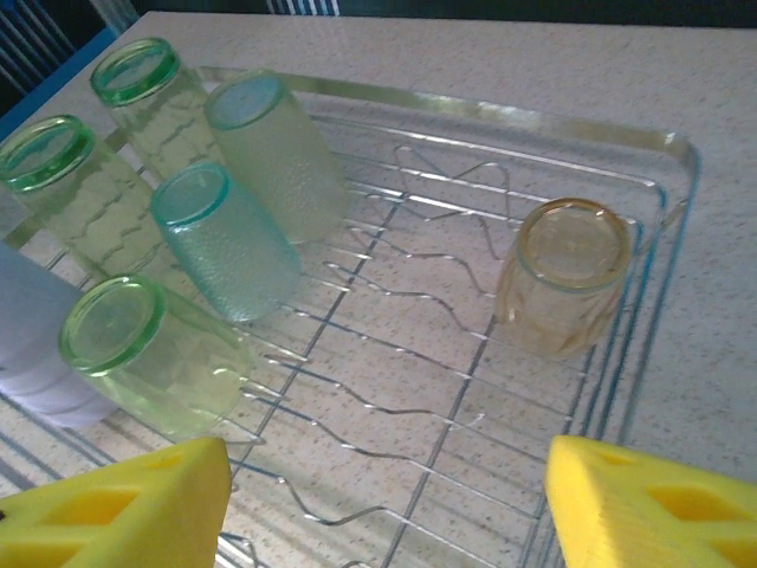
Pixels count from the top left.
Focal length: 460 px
Question: What's the range from the camera to the frosted cup at 275,142? Measure in centimetres.
Answer: ~30.4 centimeters

Question: The teal cup at 225,237, length end to end? Measure in centimetres.
Answer: ~11.2 centimeters

Question: Compute the depth of the lavender cup at 30,355 in camera coordinates. Measure in centimetres.
Answer: ~27.1 centimeters

Question: How far is the teal cup at 225,237 away from the lavender cup at 30,355? Measure in centimetres.
Answer: ~13.3 centimeters

Question: I'm curious how wide the teal cup at 225,237 is. Measure in centimetres.
Answer: ~6.5 centimeters

Question: Determine the distance from the frosted cup at 275,142 to the rack at 674,154. Measure in centimetres.
Answer: ~23.7 centimeters

Question: Is the tan cup at 565,278 or is the teal cup at 225,237 the farther one from the camera?
Answer: The teal cup

